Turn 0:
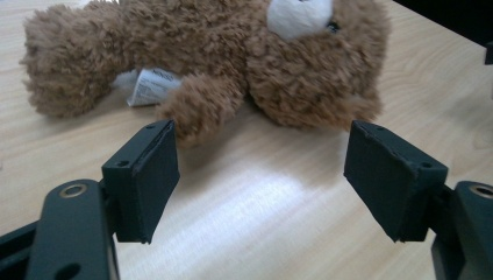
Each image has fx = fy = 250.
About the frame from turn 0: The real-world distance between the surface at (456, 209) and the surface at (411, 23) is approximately 0.48 m.
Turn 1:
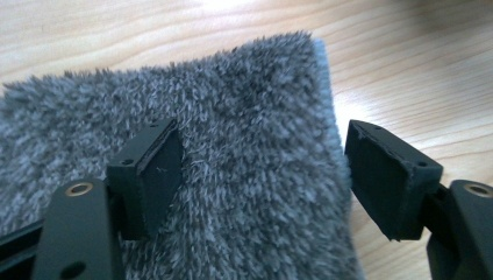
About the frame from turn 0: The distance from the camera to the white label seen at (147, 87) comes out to 0.22 m.
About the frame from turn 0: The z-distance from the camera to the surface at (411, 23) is 0.43 m.
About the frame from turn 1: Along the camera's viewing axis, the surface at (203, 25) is 0.15 m out.
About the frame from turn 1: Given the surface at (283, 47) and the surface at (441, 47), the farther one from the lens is the surface at (441, 47).
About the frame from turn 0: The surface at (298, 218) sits 0.19 m from the camera.
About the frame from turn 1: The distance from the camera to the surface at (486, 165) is 0.11 m.
